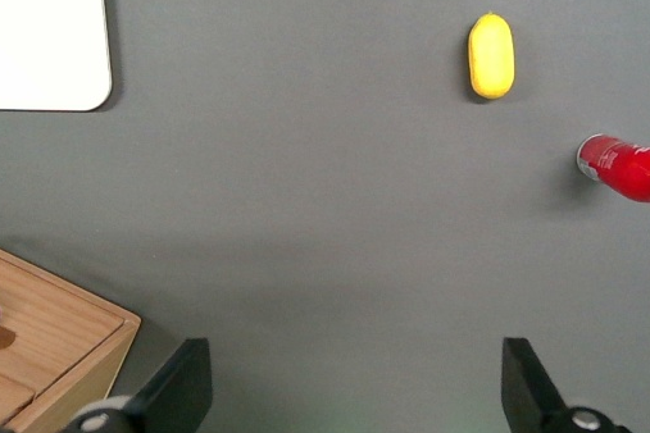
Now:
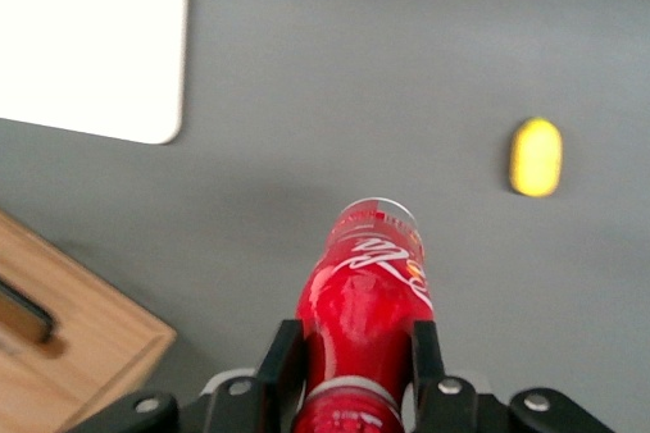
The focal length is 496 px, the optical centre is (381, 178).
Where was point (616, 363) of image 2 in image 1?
[614, 270]
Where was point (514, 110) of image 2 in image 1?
[462, 13]
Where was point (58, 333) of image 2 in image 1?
[2, 325]
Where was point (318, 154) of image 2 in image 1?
[265, 93]
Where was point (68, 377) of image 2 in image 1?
[16, 367]
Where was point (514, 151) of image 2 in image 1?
[470, 52]
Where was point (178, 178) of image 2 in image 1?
[120, 145]
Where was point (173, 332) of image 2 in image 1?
[138, 319]
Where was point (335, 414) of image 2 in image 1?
moved
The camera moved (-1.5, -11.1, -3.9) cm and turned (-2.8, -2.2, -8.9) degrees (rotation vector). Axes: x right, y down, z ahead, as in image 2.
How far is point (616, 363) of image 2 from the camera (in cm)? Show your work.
In image 1: (614, 270)
Lens distortion: small
Without the rotation = (614, 270) rotated by (2.8, 2.2, 8.9) degrees = (620, 283)
Disparity in y = 283 - 363 = -80 px
Pixels from centre = 283 - 178 = 105 px
Depth = (focal length * move down - pixels from centre * move ahead) / disparity = (496 * (-11.1) - 105 * (-3.9)) / (-80) = (-5505.6 - (-409.5)) / (-80) = -5096.1 / (-80) = 63.7 cm
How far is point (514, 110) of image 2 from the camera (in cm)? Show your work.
In image 1: (462, 13)
Lens distortion: small
Without the rotation = (462, 13) rotated by (2.8, 2.2, 8.9) degrees = (510, 1)
Disparity in y = 1 - 110 = -109 px
Pixels from centre = 1 - 178 = -177 px
Depth = (focal length * move down - pixels from centre * move ahead) / disparity = (496 * (-11.1) - (-177) * (-3.9)) / (-109) = (-5505.6 - 690.3) / (-109) = -6195.9 / (-109) = 56.8 cm
